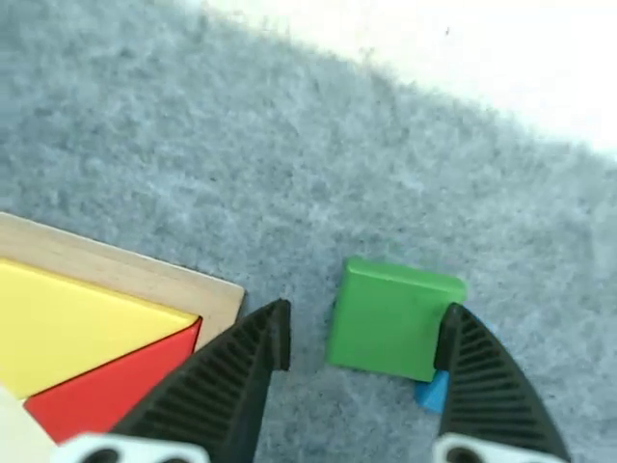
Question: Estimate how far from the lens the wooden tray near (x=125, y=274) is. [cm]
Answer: 12.8 cm

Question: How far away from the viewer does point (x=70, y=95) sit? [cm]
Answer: 11.9 cm

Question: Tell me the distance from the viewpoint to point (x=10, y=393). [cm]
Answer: 14.2 cm

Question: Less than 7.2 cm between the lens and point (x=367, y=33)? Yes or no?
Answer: no

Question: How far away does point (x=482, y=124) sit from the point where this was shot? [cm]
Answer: 11.9 cm

